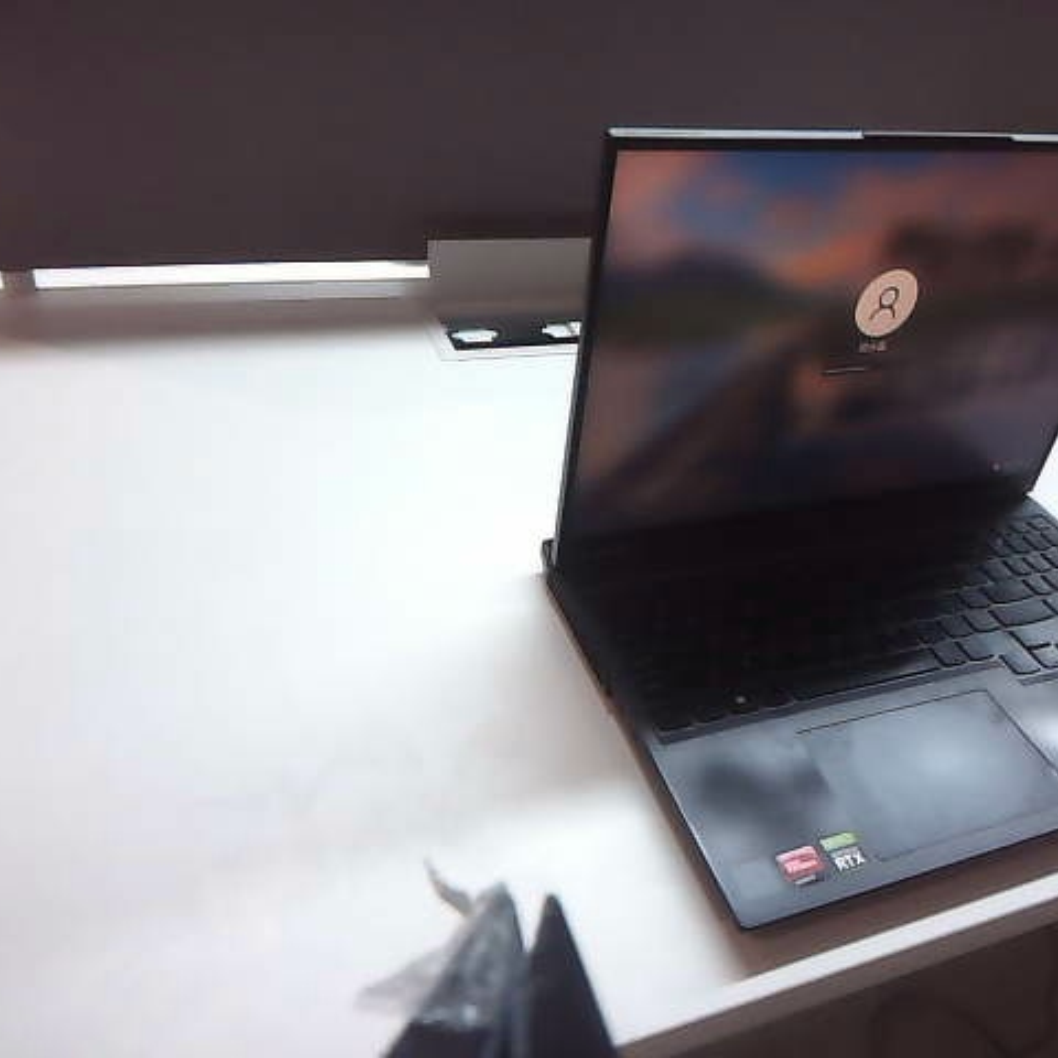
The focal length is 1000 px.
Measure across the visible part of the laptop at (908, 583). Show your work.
Physical span ≈ 34.3 cm
Endpoints: (818, 132), (964, 858)
Span in the image = √((964 - 818)² + (858 - 132)²) = 741 px
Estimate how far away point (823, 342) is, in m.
0.55
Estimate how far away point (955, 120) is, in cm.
100.4
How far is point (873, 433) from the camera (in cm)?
61.0
